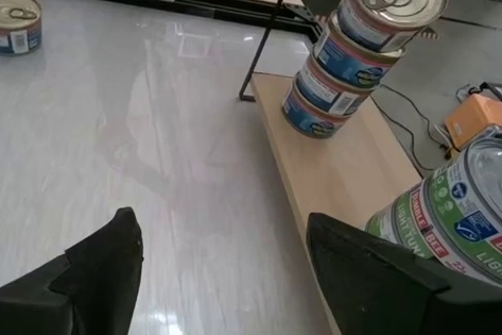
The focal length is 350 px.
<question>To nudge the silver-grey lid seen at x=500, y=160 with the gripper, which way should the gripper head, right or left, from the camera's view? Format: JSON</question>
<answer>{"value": "right"}</answer>
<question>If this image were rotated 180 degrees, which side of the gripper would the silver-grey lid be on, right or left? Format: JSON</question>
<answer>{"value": "left"}</answer>
